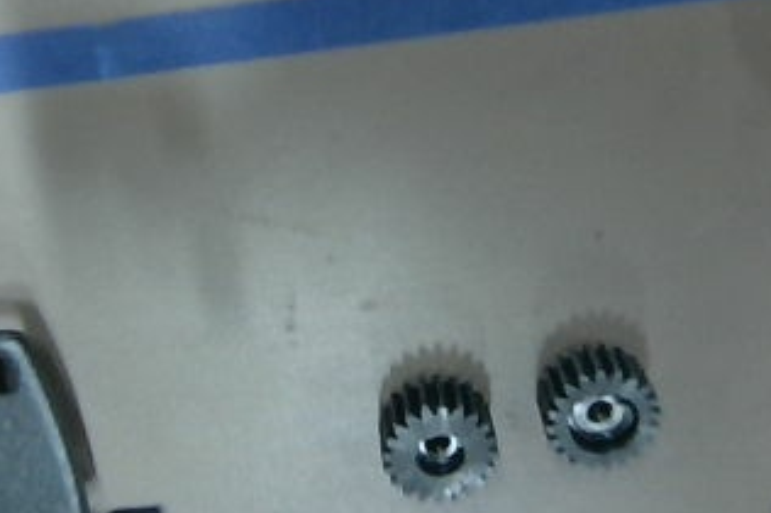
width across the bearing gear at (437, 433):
0.8 inches
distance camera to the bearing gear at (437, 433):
8.3 inches
